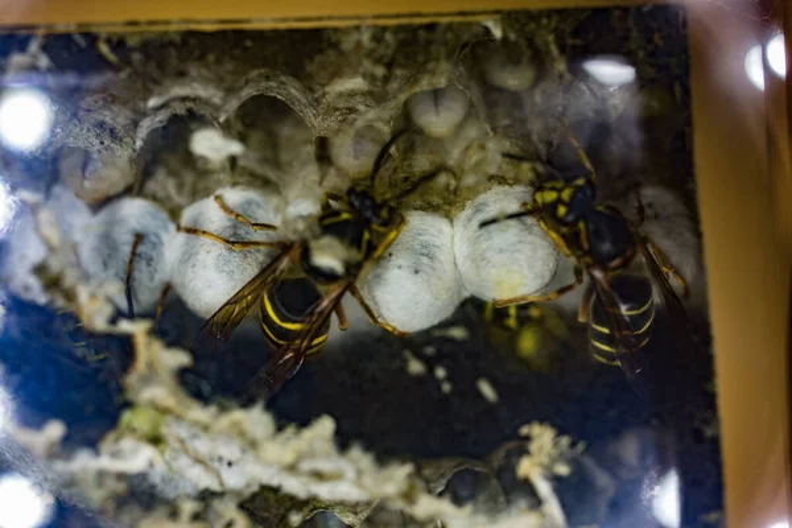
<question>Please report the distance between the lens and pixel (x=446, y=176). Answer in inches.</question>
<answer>2.2 inches</answer>
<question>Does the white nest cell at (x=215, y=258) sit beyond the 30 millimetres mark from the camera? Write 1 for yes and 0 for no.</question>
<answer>1</answer>
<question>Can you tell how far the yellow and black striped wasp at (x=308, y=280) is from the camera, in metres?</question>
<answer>0.054 metres</answer>
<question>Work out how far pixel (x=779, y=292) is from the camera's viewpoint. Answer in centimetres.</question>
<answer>5.4 centimetres</answer>
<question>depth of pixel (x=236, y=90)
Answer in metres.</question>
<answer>0.056 metres</answer>
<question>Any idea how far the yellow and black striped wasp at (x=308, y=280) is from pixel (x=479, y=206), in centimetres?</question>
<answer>1.0 centimetres</answer>
